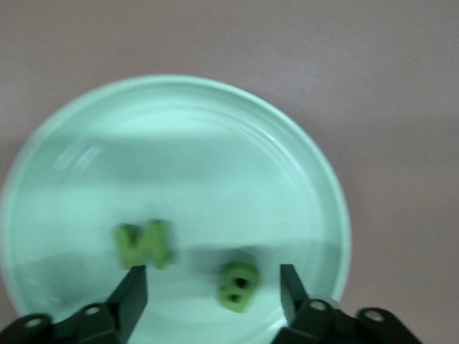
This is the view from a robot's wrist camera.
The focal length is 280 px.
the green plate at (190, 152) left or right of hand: Left.
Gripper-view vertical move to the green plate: Up.
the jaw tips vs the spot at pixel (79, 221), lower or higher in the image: Lower.
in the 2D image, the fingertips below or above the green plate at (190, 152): Below.
